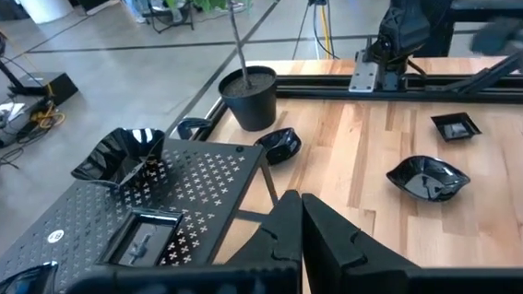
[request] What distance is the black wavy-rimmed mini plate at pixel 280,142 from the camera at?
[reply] Close to 0.546 m.
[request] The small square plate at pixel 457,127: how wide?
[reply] It's about 0.062 m across.
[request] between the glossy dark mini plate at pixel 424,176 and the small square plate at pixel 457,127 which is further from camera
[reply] It's the small square plate.
